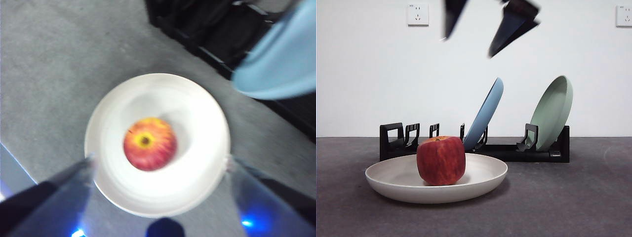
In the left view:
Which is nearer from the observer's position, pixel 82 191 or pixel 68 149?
pixel 82 191

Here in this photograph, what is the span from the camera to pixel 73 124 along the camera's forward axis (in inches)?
13.69

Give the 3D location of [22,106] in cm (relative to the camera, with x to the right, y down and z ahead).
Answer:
(-22.4, -1.9, 36.1)

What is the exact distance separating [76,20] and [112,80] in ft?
0.432

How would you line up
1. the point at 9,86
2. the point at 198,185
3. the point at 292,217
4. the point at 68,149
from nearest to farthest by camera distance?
the point at 292,217
the point at 198,185
the point at 68,149
the point at 9,86

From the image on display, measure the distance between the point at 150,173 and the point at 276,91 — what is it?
19.3 centimetres

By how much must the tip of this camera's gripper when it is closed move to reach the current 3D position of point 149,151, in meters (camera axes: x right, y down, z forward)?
(-0.014, 0.014, 0.129)

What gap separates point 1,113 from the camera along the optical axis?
0.362m

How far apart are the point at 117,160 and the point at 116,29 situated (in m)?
0.219

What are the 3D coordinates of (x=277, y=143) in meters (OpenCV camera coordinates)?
(0.162, 0.035, 0.315)

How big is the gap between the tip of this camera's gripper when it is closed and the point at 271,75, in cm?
16.4

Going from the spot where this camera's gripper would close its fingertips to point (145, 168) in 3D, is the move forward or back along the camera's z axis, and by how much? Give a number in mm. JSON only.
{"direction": "forward", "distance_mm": 136}

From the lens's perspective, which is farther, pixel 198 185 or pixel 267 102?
pixel 267 102

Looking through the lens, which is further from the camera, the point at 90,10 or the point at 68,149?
the point at 90,10

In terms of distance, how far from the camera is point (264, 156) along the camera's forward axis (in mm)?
313

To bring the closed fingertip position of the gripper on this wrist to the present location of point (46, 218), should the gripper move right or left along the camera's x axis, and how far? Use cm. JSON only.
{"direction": "left", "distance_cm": 4.5}

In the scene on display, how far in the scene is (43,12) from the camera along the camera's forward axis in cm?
39.7

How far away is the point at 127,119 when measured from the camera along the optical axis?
33.6 cm

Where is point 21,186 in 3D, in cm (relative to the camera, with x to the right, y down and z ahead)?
(-21.0, 10.3, 33.4)

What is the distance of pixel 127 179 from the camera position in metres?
0.315

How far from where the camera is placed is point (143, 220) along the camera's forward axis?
310 mm

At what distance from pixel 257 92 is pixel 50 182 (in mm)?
204

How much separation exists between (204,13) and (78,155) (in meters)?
0.289

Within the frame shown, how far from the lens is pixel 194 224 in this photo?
0.304 meters

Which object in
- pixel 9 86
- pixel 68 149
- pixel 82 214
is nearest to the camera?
pixel 82 214

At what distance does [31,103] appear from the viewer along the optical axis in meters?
0.361

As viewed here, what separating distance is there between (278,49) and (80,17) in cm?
32.0
